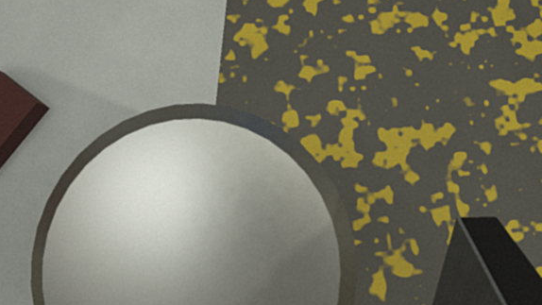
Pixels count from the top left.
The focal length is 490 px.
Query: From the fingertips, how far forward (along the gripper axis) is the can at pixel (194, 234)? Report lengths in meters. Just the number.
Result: 0.009
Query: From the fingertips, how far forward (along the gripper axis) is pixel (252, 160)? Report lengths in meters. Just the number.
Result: 0.018
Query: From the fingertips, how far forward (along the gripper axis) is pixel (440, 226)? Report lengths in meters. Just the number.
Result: 0.097
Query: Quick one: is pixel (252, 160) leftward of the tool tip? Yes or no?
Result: no
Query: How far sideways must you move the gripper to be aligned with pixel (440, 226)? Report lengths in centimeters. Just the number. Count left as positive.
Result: -9.5
